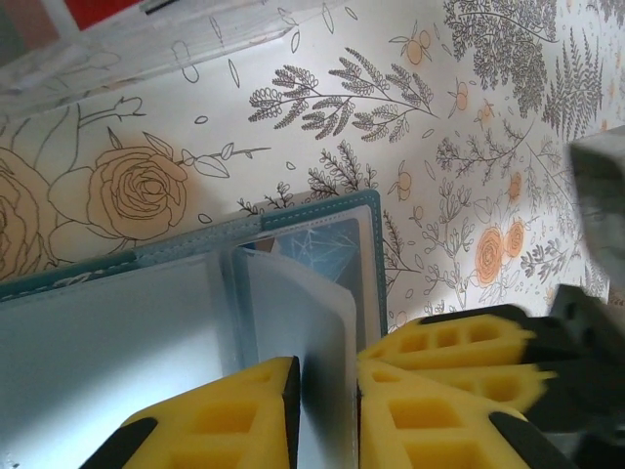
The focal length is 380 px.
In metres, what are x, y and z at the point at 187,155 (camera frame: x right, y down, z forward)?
(-0.038, -0.024, 0.114)

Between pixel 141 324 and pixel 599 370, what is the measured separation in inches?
5.02

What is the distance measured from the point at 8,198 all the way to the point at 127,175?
0.027 m

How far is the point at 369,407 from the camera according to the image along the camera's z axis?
6.5 cm

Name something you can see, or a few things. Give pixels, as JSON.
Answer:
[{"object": "clear sleeve leaf", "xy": [293, 303]}]

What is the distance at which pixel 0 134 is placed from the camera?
0.279ft

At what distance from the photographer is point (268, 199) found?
0.134 metres

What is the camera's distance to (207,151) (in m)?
0.117

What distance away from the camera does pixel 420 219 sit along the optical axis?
0.195 metres

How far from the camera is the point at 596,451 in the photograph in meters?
0.102

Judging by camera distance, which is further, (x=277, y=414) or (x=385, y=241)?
(x=385, y=241)

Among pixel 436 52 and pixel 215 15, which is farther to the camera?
pixel 436 52

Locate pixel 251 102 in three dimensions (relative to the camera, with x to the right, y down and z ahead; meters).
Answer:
(-0.021, -0.044, 0.125)

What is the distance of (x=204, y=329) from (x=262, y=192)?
0.049 m

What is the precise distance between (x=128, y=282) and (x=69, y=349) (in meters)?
0.021

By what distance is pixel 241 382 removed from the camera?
75 mm

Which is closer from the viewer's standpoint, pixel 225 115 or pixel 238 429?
pixel 238 429

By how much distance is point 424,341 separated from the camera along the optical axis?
0.454 ft
